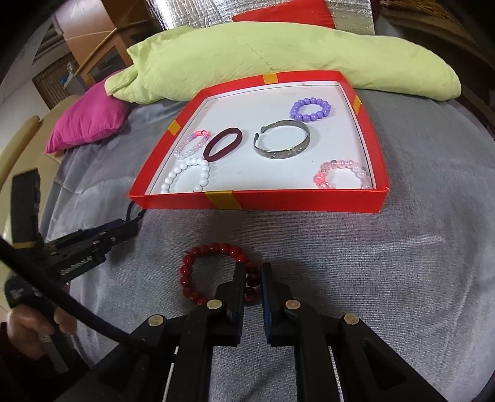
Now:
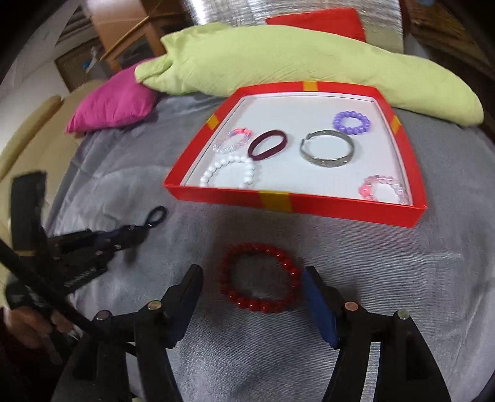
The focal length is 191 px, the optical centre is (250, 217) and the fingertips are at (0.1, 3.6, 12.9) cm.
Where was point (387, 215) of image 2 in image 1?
[344, 202]
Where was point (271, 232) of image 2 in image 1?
[226, 231]
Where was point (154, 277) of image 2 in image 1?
[127, 284]
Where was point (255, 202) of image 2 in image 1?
[207, 203]
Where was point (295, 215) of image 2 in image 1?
[247, 212]
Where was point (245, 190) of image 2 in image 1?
[195, 193]
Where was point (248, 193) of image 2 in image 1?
[197, 195]
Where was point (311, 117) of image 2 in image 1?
[269, 110]
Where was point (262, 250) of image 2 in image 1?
[218, 249]
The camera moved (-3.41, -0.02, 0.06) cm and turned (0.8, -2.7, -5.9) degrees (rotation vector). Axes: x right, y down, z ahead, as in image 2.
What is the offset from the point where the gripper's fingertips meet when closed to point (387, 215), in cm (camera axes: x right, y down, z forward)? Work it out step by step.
Same point in image 1: (344, 202)
Lens distortion: too large to triangulate
Estimated depth ~ 12.3 cm
Right of the camera ~ 10.8 cm
Down from the camera ~ -0.2 cm
From the fingertips = (right, down, depth) - fingertips = (10.8, -0.2, 12.3) - (0.1, 3.6, 12.9) = (10.7, -3.8, -0.6) cm
Would the fingertips close on that exact spot? no
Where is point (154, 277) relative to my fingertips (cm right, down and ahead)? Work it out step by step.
Same point in image 1: (127, 284)
Lens distortion: too large to triangulate
Estimated depth ~ 16.7 cm
Right of the camera ~ -9.6 cm
Down from the camera ~ 6.0 cm
From the fingertips = (right, down, depth) - fingertips = (-9.6, 6.0, 16.7) - (0.1, 3.6, 12.9) = (-9.7, 2.4, 3.8) cm
Would the fingertips close on that exact spot? no
